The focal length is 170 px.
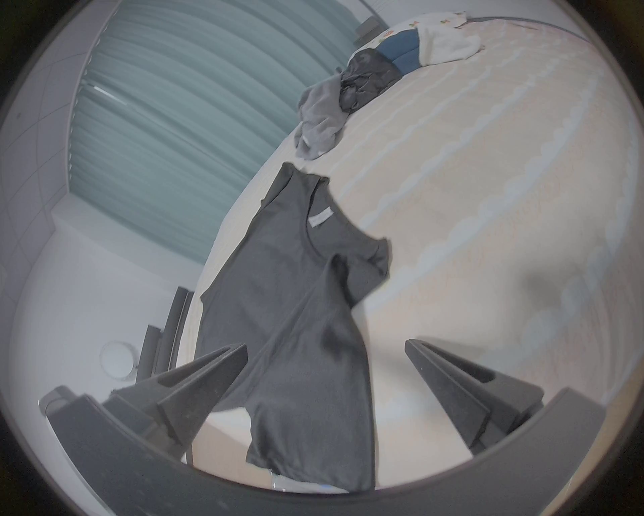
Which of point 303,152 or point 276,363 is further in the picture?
point 303,152

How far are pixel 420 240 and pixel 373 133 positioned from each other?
223 mm

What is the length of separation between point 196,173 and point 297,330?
199.0 centimetres

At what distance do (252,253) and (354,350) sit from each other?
1.011ft

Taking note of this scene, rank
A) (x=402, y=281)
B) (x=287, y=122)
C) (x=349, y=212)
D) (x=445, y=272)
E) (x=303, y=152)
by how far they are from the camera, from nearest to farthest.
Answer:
(x=445, y=272), (x=402, y=281), (x=349, y=212), (x=303, y=152), (x=287, y=122)

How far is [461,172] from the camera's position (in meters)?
0.113

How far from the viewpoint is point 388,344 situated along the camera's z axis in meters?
0.107

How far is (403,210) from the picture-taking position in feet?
0.475

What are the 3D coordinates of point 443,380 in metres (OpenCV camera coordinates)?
(0.049, 0.049, 0.052)

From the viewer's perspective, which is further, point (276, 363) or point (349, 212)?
point (349, 212)

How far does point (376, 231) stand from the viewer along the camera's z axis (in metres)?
0.158

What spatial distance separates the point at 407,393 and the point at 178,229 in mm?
2675

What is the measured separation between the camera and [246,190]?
1.169 m

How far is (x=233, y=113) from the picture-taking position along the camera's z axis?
1.074 meters

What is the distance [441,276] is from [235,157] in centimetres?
180.5

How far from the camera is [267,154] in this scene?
54.61 inches

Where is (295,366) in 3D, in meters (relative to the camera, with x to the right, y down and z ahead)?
(-0.025, 0.100, 0.145)

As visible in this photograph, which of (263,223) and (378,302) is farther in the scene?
(263,223)

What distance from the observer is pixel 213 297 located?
474mm

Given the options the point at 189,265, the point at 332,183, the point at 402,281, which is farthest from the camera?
the point at 189,265

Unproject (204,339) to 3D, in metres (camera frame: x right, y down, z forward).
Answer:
(-0.325, 0.222, 0.397)

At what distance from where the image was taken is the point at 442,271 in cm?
10.1

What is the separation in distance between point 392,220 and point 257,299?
0.224 m
